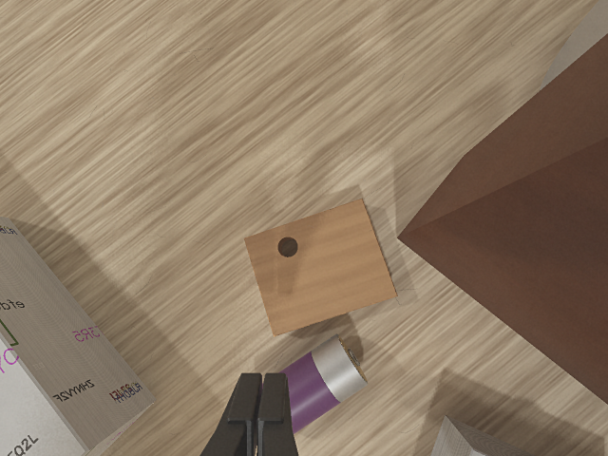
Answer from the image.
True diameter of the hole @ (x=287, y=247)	1.0 cm
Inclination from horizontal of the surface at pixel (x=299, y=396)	9°
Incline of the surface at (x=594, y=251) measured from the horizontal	90°
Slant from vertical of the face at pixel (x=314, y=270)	90°
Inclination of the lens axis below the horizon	82°
